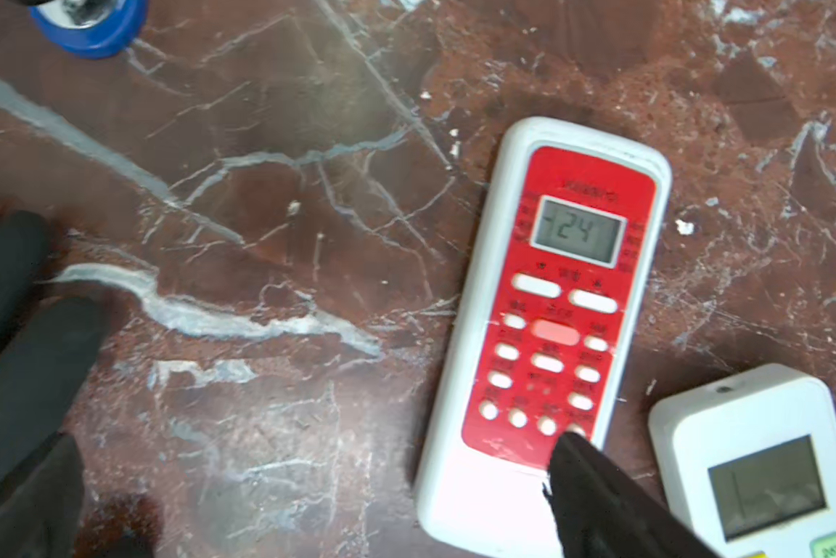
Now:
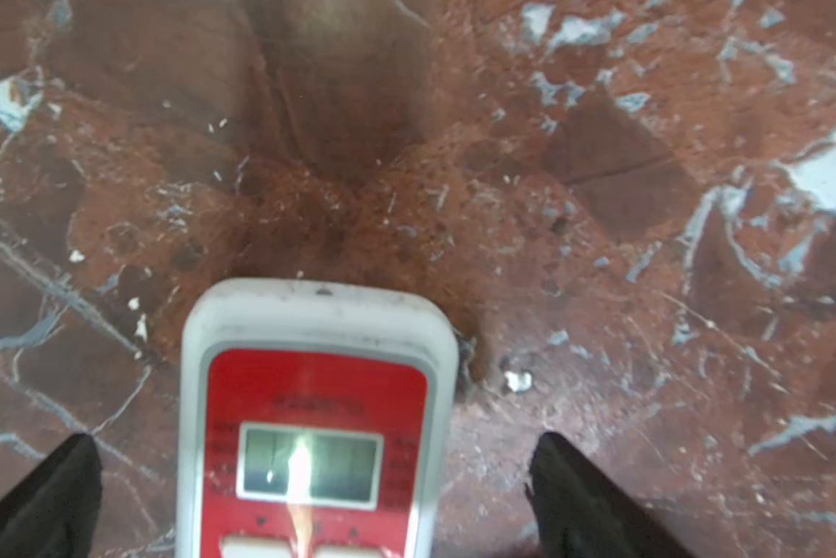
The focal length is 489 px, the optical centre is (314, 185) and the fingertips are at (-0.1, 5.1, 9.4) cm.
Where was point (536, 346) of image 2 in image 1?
[698, 205]
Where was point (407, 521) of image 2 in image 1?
[631, 280]
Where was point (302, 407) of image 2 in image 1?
[580, 191]
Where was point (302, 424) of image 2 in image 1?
[578, 202]
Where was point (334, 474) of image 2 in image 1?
[592, 240]
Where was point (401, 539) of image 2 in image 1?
[626, 293]
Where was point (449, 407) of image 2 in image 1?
[661, 214]
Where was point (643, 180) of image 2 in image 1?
[769, 109]
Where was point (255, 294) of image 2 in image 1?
[555, 123]
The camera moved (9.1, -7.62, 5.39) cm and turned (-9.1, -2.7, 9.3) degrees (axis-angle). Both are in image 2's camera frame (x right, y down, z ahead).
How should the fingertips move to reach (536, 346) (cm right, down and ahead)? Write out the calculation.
Match in image 1: (698, 205)
Lens distortion: small
Without the rotation = (698, 205) rotated by (9.1, 2.7, -9.3) degrees = (735, 58)
Disparity in y = 58 − 346 = -288 px
Pixels from centre = 58 − 185 = -127 px
Depth = (focal length × move down − pixels from centre × move ahead) ÷ disparity = (489 × (-7.62) − (-127) × 5.39) ÷ (-288) = (-3726.18 − (-684.53)) ÷ (-288) = -3041.65 ÷ (-288) = 10.6 cm
Right of the camera ≈ 4.8 cm
Down from the camera ≈ 3.3 cm
From the fingertips = (right, down, depth) − fingertips = (4.8, 3.3, 10.6) − (-0.1, 5.1, 9.4) = (4.9, -1.8, 1.2) cm
Between the fingers? no
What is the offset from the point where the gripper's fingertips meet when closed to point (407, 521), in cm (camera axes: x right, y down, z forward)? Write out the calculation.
Match in image 1: (631, 280)
Lens distortion: small
Without the rotation = (631, 280) rotated by (9.1, 2.7, -9.3) degrees = (667, 148)
Disparity in y = 148 − 521 = -373 px
Pixels from centre = 148 − 185 = -37 px
Depth = (focal length × move down − pixels from centre × move ahead) ÷ disparity = (489 × (-7.62) − (-37) × 5.39) ÷ (-373) = (-3726.18 − (-199.43)) ÷ (-373) = -3526.75 ÷ (-373) = 9.5 cm
Right of the camera ≈ 1.8 cm
Down from the camera ≈ 6.1 cm
From the fingertips = (right, down, depth) − fingertips = (1.8, 6.1, 9.5) − (-0.1, 5.1, 9.4) = (1.9, 1.0, 0.1) cm
Between the fingers? yes
